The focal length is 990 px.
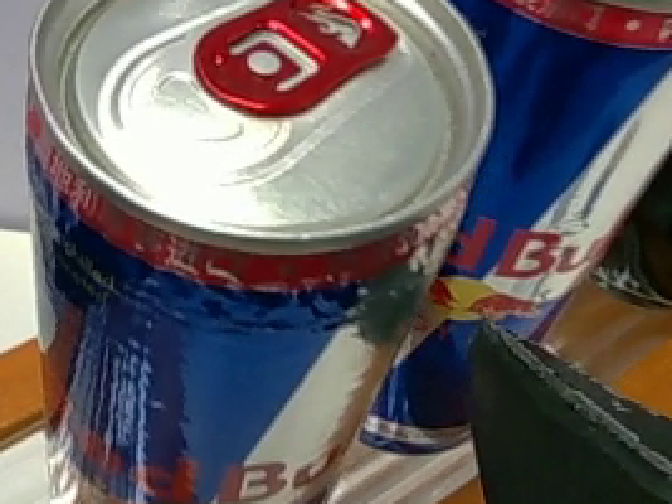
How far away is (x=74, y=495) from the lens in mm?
156

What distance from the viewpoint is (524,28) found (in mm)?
136

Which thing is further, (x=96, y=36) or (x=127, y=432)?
(x=127, y=432)

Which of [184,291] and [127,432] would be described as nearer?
[184,291]

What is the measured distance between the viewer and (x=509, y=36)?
0.451 ft

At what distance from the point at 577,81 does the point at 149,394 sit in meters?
0.072

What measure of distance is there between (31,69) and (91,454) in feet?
0.199

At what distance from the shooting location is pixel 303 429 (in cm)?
12.6

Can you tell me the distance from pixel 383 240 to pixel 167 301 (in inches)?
0.91

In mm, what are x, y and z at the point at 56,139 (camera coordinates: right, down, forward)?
(-28, -11, 96)

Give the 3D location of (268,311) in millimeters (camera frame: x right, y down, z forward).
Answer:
(-7, 6, 101)

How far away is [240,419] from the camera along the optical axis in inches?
4.68

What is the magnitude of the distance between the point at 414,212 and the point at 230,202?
0.059 ft

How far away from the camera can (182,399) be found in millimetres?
116

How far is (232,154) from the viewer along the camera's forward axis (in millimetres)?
100

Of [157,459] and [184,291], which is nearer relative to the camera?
[184,291]

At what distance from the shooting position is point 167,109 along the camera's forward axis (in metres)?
0.101

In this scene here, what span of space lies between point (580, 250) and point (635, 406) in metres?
0.061

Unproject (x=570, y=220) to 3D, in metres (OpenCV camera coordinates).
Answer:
(0.037, -0.005, 0.164)

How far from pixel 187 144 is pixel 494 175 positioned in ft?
0.225

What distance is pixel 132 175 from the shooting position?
95mm
